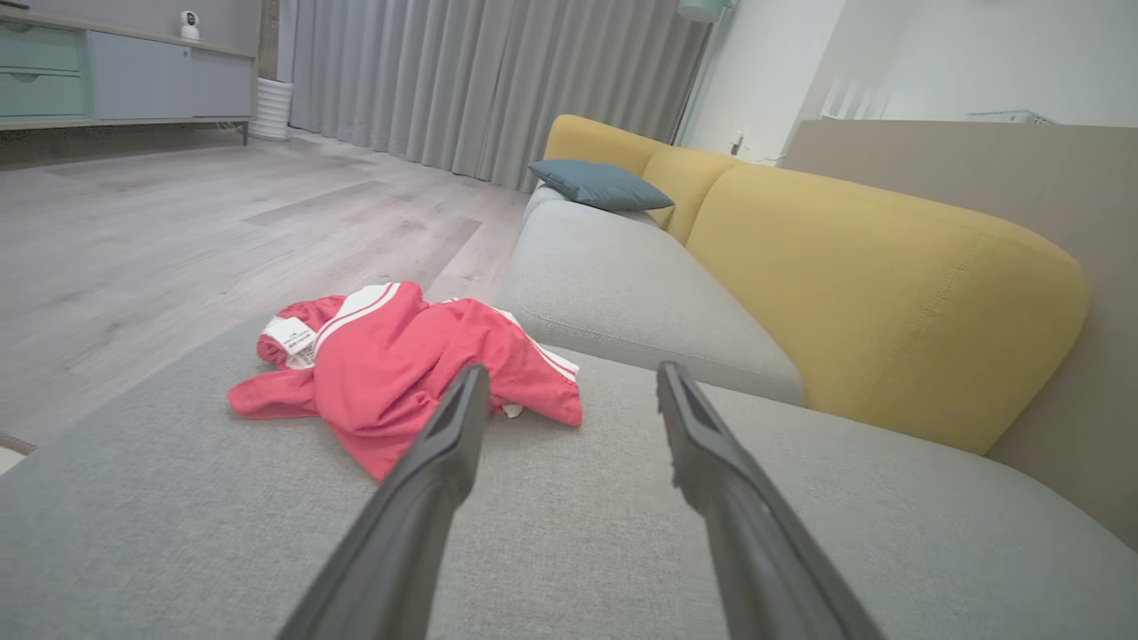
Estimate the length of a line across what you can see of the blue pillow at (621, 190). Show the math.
Physical size: about 63.6 cm
Edges: (529, 167), (673, 203)
Size in the image = sqrt((673 - 529)^2 + (203 - 167)^2) = 148 px
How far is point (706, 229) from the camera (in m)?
1.499
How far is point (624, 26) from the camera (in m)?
3.168
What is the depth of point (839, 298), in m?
0.785
